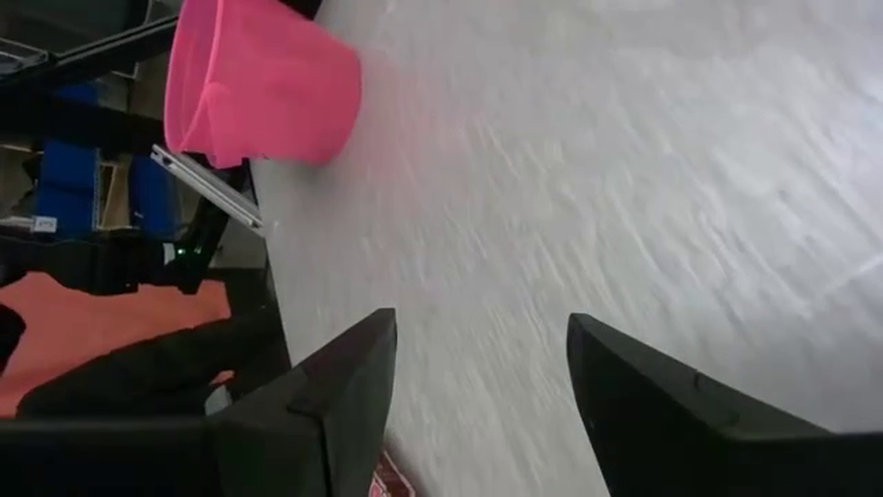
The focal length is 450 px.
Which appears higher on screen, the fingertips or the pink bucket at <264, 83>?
The pink bucket at <264, 83> is higher in the picture.
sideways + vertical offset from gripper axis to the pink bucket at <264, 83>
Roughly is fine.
Go 13 centimeters to the left and 6 centimeters up.
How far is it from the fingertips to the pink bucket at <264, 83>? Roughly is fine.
It measures 27 centimeters.
